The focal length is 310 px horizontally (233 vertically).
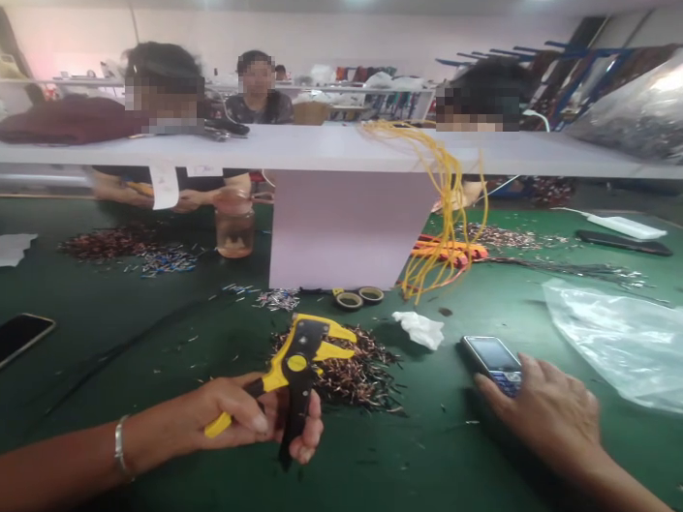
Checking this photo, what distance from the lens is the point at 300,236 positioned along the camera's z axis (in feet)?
1.631

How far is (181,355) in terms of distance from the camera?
41.0 centimetres

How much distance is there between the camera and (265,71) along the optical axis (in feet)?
4.429

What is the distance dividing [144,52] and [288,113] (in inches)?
40.11

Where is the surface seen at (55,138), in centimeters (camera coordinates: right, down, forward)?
(-27.4, -15.2, 23.5)

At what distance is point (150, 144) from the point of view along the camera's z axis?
0.908 ft

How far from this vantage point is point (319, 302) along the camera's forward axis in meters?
0.559

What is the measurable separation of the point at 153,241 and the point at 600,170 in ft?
2.473

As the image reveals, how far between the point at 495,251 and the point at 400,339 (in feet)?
1.487

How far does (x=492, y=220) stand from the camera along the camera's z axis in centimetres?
102.9

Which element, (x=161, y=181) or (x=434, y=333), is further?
(x=434, y=333)

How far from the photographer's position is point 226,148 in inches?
11.82

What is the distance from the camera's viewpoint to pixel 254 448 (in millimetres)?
318

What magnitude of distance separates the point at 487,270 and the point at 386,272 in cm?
27.6

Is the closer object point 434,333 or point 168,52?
point 434,333

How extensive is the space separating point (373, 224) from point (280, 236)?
6.13 inches

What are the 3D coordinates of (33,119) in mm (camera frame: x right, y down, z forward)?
(-300, -178, 232)

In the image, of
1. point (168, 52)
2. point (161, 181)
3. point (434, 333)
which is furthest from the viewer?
point (168, 52)

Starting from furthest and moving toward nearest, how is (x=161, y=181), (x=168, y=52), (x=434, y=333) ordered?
(x=168, y=52) → (x=434, y=333) → (x=161, y=181)

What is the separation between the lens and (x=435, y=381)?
472 millimetres

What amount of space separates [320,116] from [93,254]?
204.1 centimetres

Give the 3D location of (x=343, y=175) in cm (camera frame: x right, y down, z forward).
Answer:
(0.1, -15.4, 45.2)
